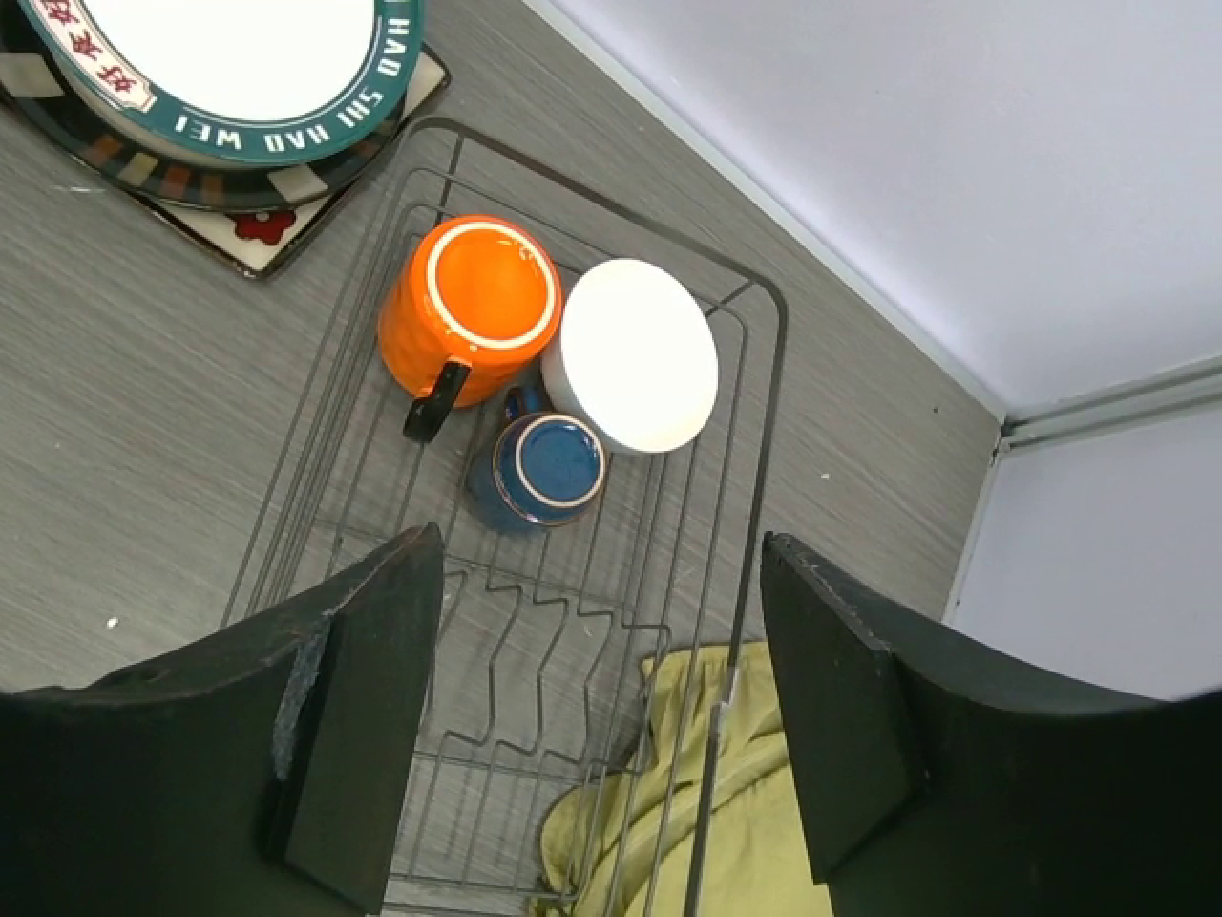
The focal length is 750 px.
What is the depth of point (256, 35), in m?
0.41
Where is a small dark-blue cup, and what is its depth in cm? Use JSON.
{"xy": [537, 478], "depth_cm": 38.5}
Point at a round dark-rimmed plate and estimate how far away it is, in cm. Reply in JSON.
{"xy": [239, 81], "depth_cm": 40.6}
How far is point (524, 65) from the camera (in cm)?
55.8
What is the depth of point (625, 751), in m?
0.48
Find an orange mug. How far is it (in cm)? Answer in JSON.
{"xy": [472, 306], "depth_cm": 38.3}
